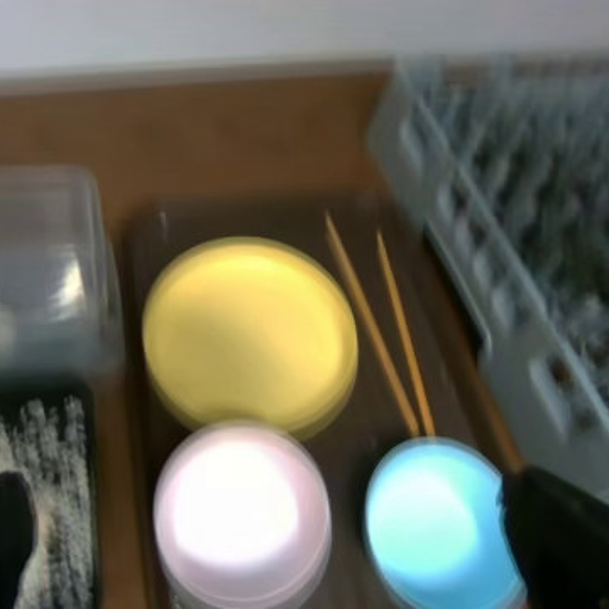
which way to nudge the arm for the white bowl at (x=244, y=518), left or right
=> left
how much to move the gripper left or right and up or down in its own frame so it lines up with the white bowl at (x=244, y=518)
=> 0.01 meters to the left and 0.25 meters down
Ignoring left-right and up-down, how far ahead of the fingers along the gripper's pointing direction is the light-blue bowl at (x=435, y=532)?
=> 0.23 meters
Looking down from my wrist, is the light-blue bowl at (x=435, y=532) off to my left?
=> no
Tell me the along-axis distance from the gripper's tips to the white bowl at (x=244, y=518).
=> 0.23 meters
